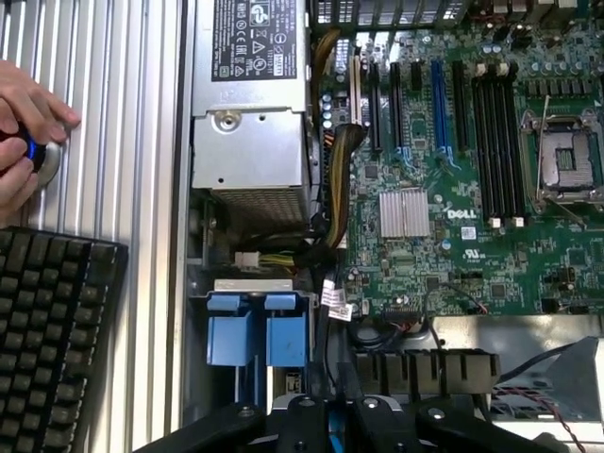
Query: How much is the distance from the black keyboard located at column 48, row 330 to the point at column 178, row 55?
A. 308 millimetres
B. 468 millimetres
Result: A
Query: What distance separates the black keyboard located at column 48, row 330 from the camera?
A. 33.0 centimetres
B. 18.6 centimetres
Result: A
